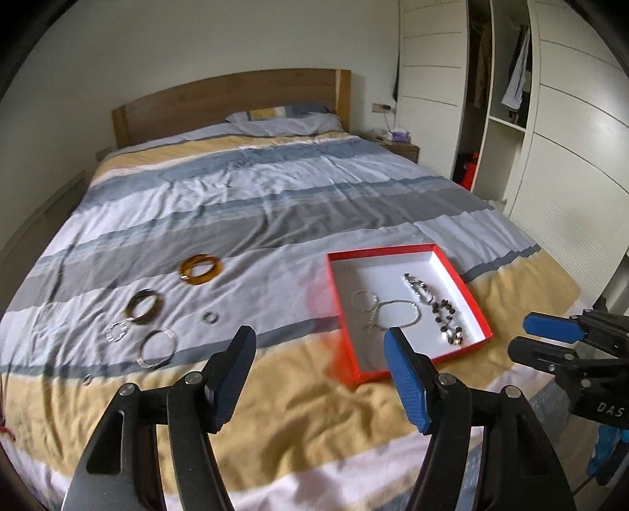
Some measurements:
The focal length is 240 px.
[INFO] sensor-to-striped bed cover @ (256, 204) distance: 2.0 feet.
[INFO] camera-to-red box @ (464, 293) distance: 1.1 feet.
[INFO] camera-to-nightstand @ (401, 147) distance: 5.5 feet.
